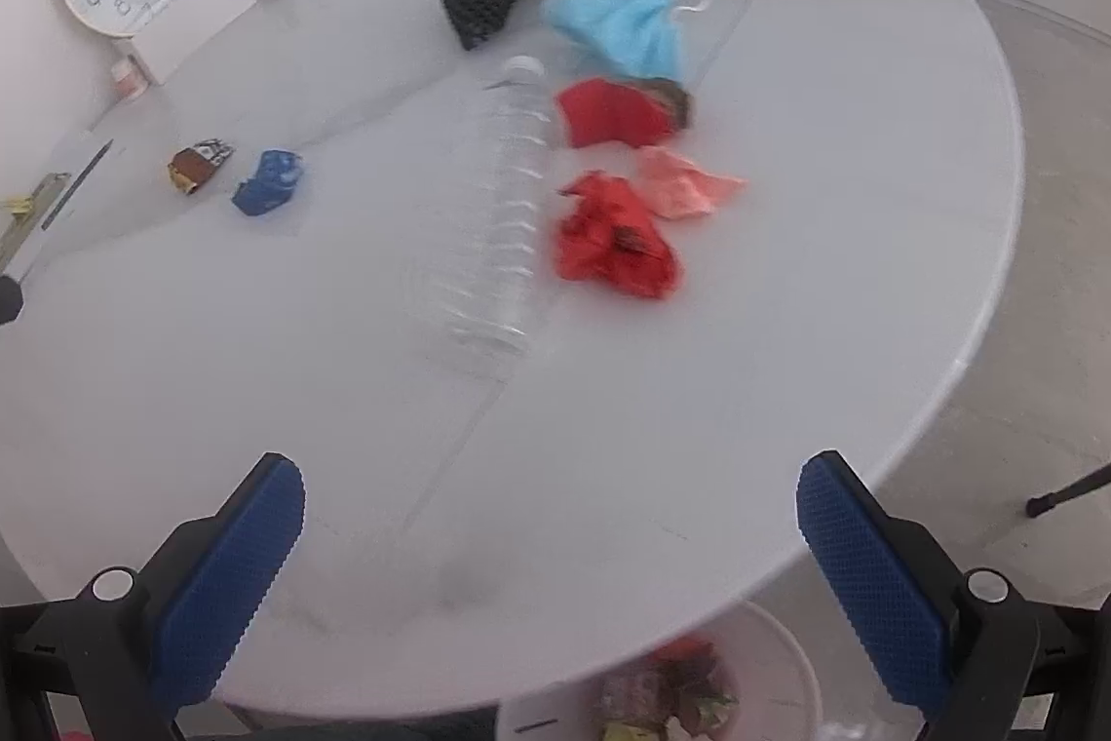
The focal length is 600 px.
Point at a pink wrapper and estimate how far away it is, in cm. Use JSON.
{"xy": [683, 182], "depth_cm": 33.3}
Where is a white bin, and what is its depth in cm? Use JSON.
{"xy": [662, 739], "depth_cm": 52.0}
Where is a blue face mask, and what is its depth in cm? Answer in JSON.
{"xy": [619, 16], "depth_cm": 38.1}
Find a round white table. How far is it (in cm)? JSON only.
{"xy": [842, 331], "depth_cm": 28.4}
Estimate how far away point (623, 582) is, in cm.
24.2
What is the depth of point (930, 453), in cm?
89.7
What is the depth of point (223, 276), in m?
0.408
